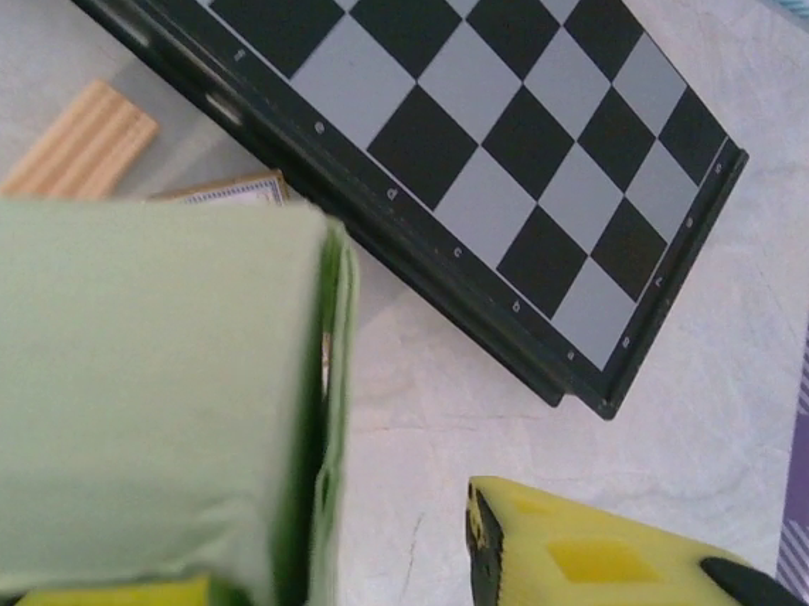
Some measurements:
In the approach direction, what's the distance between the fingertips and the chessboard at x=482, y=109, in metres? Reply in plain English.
0.193 meters in the pointing direction.

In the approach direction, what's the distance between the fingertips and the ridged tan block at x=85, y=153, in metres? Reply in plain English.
0.146 meters in the pointing direction.

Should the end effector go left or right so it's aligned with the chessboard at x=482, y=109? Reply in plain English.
Easy: right.

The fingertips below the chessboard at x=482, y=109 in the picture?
Yes.

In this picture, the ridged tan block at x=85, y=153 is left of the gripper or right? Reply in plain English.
Left, that's it.

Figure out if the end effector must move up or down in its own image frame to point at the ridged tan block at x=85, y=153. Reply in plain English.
Head up to aim at the ridged tan block at x=85, y=153.

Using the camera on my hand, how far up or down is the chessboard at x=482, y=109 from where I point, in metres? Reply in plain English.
Move 0.038 meters up.

